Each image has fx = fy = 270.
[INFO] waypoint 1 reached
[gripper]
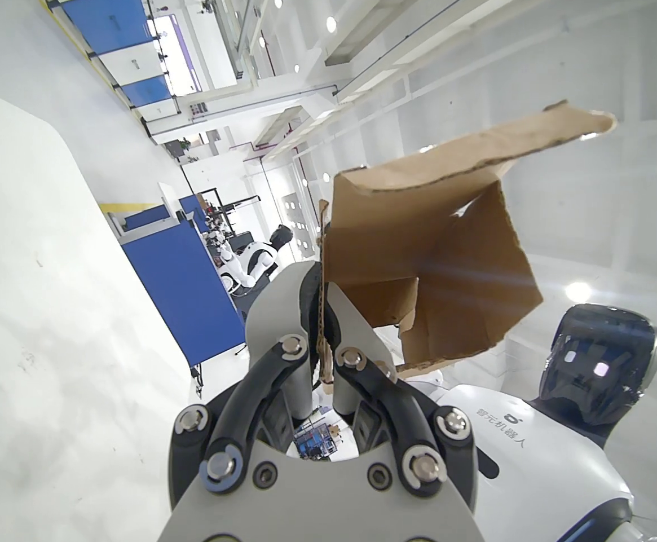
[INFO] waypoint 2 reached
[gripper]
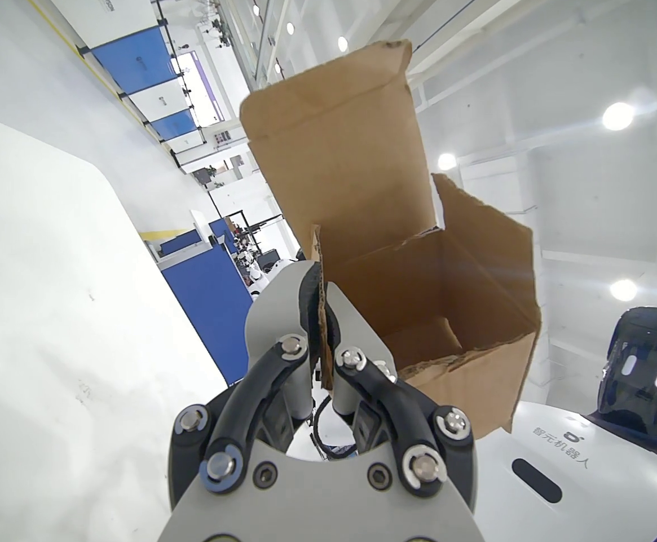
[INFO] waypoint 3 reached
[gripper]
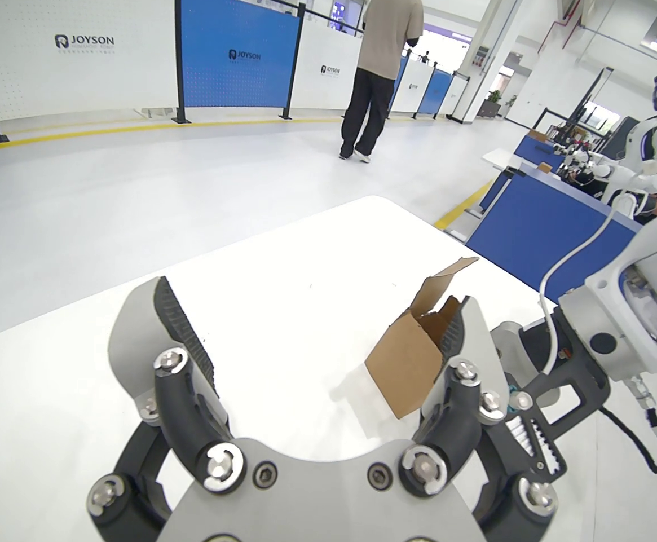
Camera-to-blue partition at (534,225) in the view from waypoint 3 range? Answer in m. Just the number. 0.963
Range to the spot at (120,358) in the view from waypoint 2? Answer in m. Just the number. 0.322
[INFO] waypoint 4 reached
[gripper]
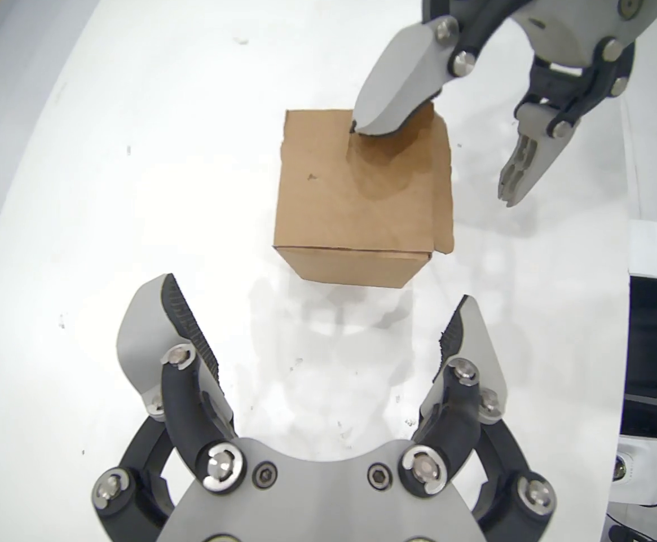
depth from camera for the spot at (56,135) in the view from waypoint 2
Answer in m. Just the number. 1.750
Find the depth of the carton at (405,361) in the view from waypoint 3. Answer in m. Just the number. 0.286
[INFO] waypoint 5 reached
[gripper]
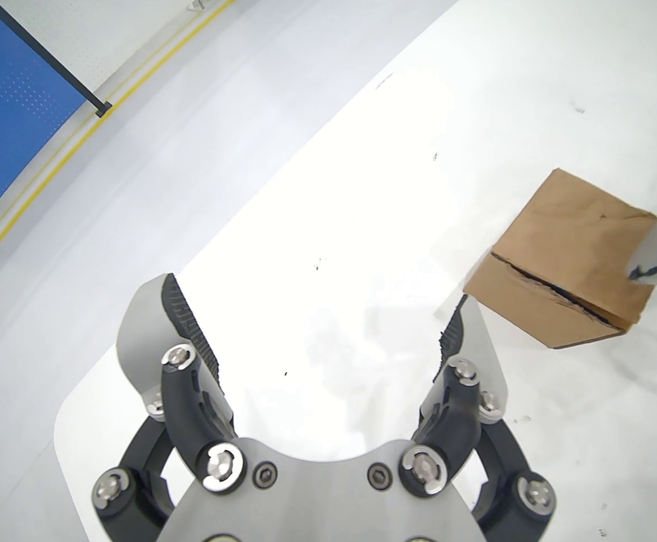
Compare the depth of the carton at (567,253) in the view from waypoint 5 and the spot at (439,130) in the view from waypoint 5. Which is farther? spot at (439,130) in the view from waypoint 5
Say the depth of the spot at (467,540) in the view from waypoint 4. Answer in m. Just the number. 0.046
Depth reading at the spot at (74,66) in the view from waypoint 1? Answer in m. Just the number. 2.822
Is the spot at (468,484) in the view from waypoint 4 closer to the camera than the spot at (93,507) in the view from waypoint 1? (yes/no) yes
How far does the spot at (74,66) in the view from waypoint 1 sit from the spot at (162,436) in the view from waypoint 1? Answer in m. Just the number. 4.410
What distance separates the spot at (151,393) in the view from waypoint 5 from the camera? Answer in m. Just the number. 0.073
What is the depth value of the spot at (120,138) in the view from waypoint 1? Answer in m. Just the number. 3.726
